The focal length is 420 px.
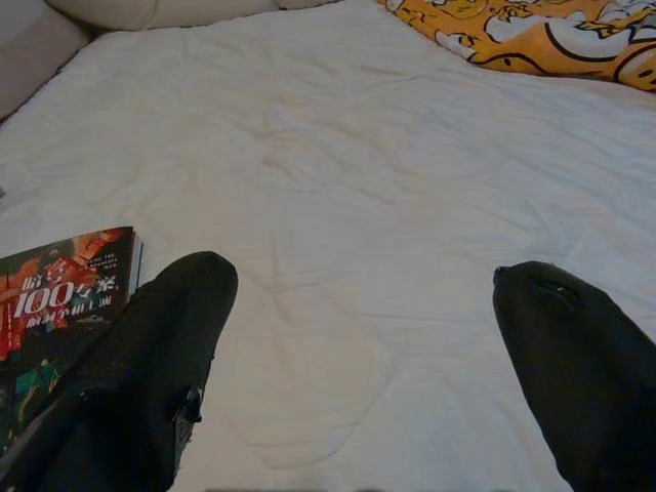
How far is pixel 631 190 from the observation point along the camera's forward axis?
1.357 ft

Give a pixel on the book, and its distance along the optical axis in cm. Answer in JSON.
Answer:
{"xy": [60, 308], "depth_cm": 33.2}

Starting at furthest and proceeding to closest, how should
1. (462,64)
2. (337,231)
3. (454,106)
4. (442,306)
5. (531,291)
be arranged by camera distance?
(462,64), (454,106), (337,231), (442,306), (531,291)

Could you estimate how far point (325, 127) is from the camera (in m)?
0.569

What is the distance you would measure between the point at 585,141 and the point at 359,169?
264 mm

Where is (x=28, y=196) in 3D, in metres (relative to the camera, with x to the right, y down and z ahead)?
(-0.353, -0.062, 0.487)

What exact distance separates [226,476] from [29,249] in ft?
0.939

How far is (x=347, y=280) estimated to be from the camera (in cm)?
36.0

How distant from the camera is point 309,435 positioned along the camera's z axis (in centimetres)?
27.0

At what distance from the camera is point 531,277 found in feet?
0.294

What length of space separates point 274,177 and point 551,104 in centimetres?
38.4

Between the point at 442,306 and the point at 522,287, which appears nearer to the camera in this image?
the point at 522,287

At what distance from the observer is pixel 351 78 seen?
692mm

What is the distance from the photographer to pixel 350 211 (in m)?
0.428

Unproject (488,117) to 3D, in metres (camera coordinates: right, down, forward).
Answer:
(0.204, -0.173, 0.551)

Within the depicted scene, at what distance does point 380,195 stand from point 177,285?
0.377 metres

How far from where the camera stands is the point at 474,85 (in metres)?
0.626

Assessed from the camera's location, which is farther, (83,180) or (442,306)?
(83,180)
